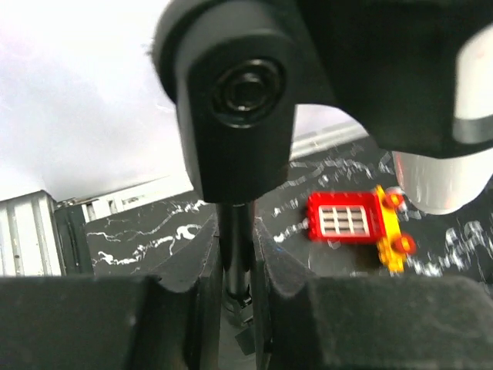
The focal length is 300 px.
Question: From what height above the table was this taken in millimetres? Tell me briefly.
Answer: It's 407 mm up.

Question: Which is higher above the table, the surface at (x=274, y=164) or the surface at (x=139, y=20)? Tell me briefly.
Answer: It's the surface at (x=274, y=164).

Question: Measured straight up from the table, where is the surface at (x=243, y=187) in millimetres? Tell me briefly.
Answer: It's 342 mm up.

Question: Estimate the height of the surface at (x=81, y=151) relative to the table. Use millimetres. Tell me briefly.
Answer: Its height is 76 mm.

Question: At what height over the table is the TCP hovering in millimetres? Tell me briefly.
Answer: The drop is 267 mm.

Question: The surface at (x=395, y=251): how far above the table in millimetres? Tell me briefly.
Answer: It's 51 mm up.

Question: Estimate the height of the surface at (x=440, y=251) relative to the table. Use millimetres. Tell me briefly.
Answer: It's 0 mm up.

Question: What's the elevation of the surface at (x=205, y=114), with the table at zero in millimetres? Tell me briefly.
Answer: It's 361 mm up.

